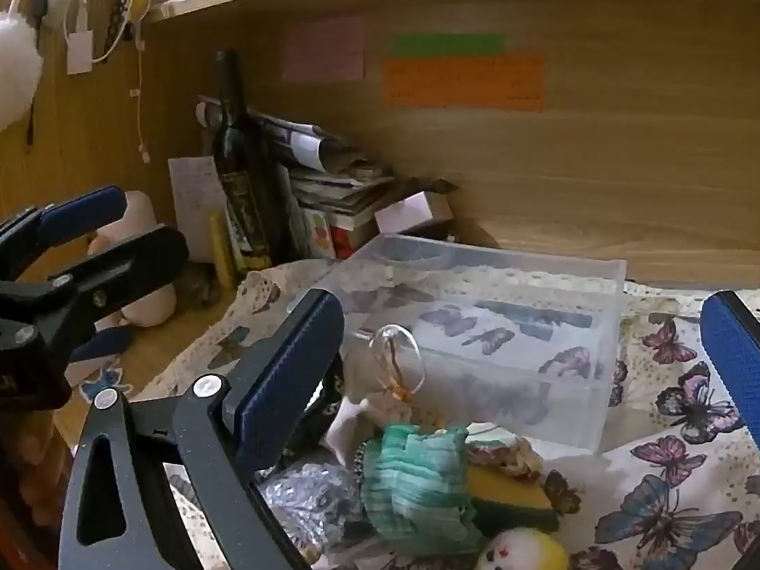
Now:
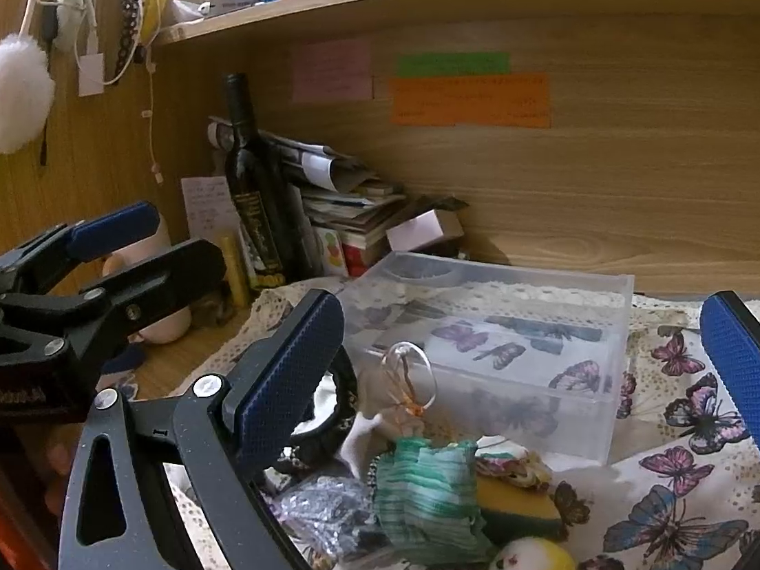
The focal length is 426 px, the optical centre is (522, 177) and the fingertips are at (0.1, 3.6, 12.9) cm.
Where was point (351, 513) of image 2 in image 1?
[337, 501]
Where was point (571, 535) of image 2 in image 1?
[562, 526]
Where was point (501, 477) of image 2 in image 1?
[491, 465]
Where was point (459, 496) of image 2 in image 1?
[448, 484]
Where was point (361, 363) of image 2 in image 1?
[347, 346]
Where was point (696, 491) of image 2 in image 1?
[689, 482]
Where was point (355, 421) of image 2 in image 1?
[341, 406]
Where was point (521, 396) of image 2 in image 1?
[511, 382]
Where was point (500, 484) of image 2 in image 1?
[491, 473]
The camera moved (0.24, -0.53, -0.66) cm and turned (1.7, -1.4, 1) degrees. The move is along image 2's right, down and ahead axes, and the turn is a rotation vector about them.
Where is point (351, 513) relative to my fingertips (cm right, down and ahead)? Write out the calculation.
In image 1: (337, 501)
Lens distortion: too large to triangulate
Depth by eye ≈ 18.4 cm
Right of the camera ≈ -10.5 cm
Down from the camera ≈ 20.6 cm
Offset = (right, down, depth) − fingertips = (-10.5, 20.6, 18.4) − (0.1, 3.6, 12.9) = (-10.6, 17.0, 5.5) cm
Is that point where the fingertips would close? no
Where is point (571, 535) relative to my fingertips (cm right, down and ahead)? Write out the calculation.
In image 1: (562, 526)
Lens distortion: too large to triangulate
Depth by eye ≈ 19.2 cm
Right of the camera ≈ 3.1 cm
Down from the camera ≈ 22.2 cm
Offset = (right, down, depth) − fingertips = (3.1, 22.2, 19.2) − (0.1, 3.6, 12.9) = (3.0, 18.6, 6.3) cm
Is that point where the fingertips would close? no
